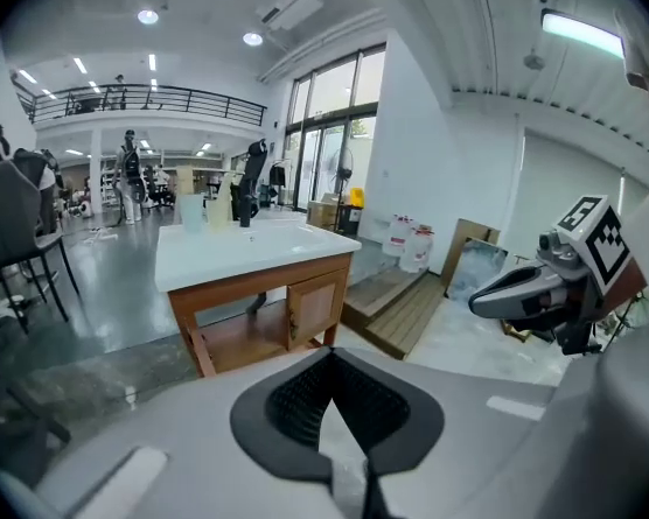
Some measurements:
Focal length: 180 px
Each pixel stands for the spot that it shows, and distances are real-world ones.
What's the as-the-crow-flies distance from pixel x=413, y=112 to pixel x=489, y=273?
Approx. 2.70 m.
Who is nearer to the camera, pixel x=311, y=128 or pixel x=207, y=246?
Pixel x=207, y=246.
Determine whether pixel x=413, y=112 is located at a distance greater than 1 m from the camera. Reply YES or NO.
YES.
